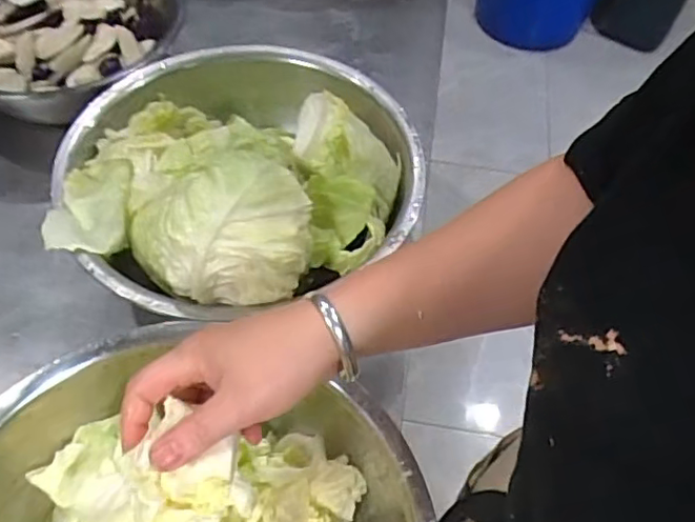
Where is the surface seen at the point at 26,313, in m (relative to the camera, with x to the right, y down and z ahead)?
(-0.312, 0.051, 0.617)

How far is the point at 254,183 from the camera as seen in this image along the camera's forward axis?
49.4 centimetres

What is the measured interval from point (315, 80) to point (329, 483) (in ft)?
1.471

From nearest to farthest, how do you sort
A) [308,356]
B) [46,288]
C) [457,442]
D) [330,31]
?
[308,356], [46,288], [330,31], [457,442]

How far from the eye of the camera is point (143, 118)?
606 mm

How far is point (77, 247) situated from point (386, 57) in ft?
1.865

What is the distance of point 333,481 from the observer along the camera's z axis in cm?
48.7

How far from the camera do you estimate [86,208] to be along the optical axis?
0.558m

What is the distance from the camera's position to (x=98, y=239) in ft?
1.808

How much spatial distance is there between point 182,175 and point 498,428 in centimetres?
109.1

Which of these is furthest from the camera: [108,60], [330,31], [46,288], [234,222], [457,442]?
[457,442]

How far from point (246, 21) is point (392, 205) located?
0.537m

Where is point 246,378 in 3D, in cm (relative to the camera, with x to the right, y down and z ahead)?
(-5.5, 6.3, 34.3)

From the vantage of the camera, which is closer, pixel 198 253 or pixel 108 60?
pixel 198 253

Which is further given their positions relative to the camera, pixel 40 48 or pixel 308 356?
pixel 40 48

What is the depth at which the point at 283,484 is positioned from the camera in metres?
0.469

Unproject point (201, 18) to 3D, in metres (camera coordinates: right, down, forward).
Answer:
(-0.230, -0.382, 1.001)

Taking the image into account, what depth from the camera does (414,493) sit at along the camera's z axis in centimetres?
43.2

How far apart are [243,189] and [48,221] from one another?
18.1cm

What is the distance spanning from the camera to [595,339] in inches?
8.84

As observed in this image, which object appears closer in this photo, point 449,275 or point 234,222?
point 449,275

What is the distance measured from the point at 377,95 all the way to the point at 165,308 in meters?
0.327

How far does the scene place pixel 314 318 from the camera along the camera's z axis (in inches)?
14.39
